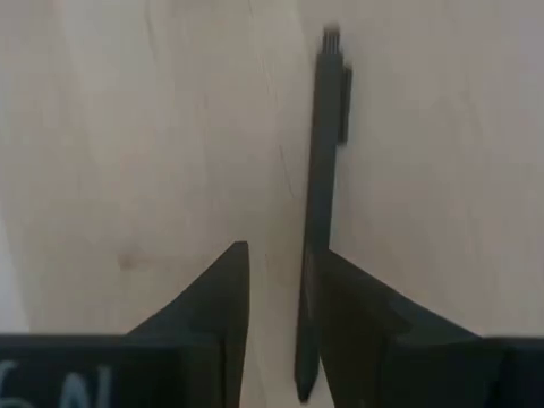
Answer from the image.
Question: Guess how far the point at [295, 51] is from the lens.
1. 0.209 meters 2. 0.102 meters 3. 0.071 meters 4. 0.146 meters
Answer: 4. 0.146 meters

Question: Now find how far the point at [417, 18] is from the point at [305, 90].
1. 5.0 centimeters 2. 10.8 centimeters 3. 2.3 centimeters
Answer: 1. 5.0 centimeters

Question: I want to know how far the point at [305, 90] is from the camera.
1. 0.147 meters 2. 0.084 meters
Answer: 1. 0.147 meters

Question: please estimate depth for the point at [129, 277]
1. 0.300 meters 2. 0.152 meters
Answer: 2. 0.152 meters

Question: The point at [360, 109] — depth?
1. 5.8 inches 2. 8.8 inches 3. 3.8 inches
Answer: 1. 5.8 inches

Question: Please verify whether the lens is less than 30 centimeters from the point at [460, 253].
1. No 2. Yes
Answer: 2. Yes

